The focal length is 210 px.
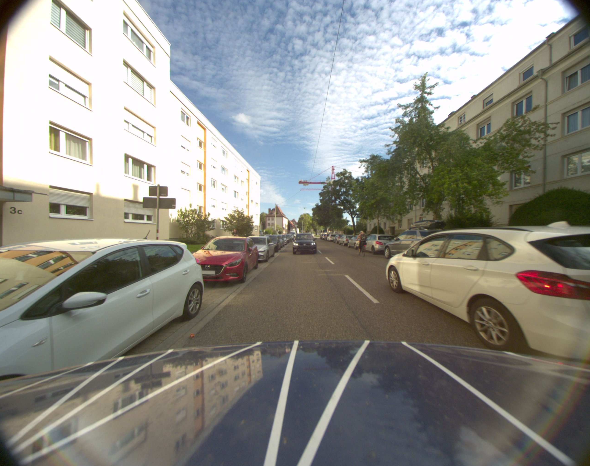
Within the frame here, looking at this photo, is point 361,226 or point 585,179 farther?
point 361,226

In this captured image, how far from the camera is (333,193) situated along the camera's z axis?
38490 millimetres

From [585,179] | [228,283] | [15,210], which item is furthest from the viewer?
[585,179]

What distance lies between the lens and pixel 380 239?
14905mm

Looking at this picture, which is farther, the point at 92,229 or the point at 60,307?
the point at 92,229

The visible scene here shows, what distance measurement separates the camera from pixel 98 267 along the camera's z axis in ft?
7.57

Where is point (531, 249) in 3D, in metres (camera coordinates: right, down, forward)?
(2.55, 0.17, 2.22)

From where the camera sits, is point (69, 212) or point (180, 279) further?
point (69, 212)

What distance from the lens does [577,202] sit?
397 inches

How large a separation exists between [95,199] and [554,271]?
15773mm

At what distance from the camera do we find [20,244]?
8.20m

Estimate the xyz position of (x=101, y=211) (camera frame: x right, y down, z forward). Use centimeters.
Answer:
(-1026, -115, 1125)

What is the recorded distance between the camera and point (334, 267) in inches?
391

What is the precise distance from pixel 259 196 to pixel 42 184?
44.8 m

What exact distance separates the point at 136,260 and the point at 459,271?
194 inches

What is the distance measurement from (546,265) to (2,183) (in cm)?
1441

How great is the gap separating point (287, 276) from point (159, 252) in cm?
539

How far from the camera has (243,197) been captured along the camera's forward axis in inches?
1629

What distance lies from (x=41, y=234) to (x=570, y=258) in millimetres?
14810

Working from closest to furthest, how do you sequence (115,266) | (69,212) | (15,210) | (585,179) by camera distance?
(115,266)
(15,210)
(69,212)
(585,179)

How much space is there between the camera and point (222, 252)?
8.50m

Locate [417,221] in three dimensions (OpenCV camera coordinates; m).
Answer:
(19.56, -1.79, 33.12)

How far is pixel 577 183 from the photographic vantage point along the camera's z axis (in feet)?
45.4
